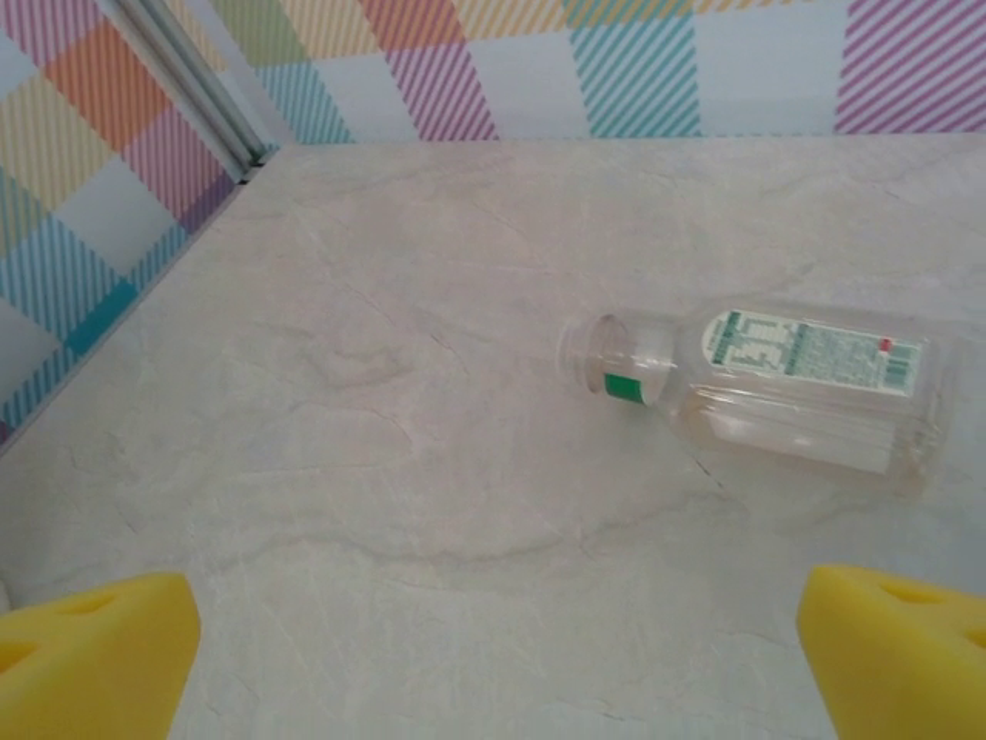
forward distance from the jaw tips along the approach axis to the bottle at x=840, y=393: 5.3 in
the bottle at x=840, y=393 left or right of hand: Right
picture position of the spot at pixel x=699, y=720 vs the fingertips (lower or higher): Lower
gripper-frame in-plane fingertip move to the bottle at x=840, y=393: Right 5.2 in / down 1.4 in
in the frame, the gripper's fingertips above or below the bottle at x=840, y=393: Below
